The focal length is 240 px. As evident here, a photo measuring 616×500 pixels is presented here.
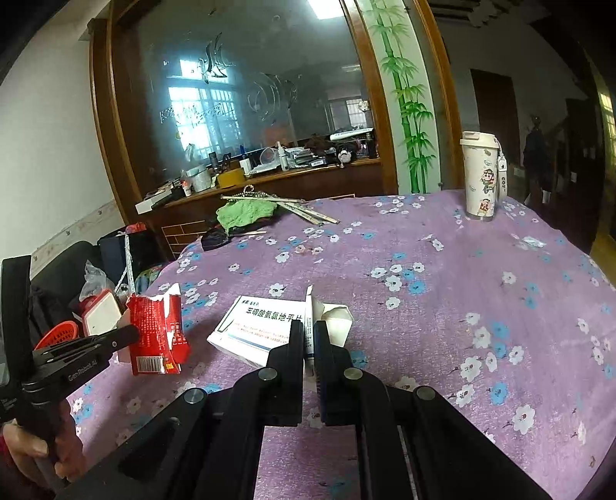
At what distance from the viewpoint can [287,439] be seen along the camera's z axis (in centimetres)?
15.3

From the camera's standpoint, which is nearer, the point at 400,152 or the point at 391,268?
the point at 391,268

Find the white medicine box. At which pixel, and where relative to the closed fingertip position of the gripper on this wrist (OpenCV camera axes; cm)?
(258,327), offset (-3.2, 0.5, 2.4)

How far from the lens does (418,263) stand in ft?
1.05

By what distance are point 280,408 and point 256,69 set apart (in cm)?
107.6

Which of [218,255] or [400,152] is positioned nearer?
[218,255]

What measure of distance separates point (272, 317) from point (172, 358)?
0.409 feet

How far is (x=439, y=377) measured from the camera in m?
0.17

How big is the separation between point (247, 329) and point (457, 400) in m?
0.18

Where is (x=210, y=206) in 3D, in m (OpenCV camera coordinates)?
(-0.375, -0.239, 0.882)

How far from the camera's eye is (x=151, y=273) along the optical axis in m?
1.01

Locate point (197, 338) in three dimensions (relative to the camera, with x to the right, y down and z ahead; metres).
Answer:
(-0.139, 0.096, 0.278)

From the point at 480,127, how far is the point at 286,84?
13.168 ft

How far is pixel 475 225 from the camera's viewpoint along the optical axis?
0.37m

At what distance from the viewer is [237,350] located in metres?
0.14

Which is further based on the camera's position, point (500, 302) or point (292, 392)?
point (500, 302)

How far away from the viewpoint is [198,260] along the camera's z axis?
481 millimetres

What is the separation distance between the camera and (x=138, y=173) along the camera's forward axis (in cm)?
99.3
